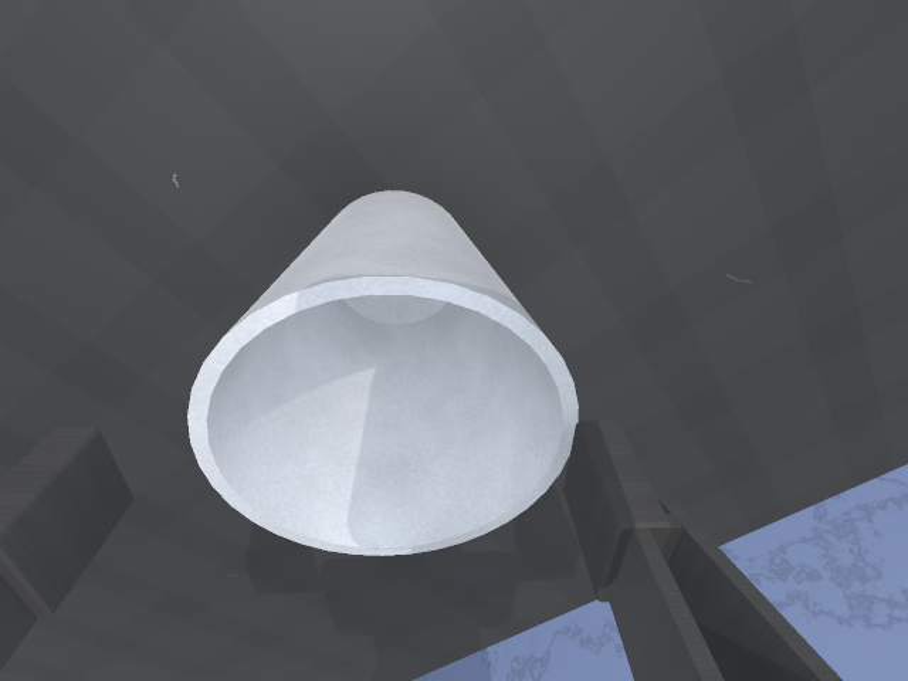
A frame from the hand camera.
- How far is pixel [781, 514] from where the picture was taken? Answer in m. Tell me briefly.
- Estimated at 0.264 m.
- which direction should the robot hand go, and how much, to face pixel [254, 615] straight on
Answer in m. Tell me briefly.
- 0.095 m to the left and 0.213 m down to line up with pixel [254, 615].
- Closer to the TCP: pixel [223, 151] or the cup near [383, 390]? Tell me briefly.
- The cup near [383, 390] is closer.
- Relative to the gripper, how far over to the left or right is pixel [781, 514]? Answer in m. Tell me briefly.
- That's 0.216 m to the right.
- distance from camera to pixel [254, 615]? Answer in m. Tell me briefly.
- It's roughly 0.269 m from the lens.
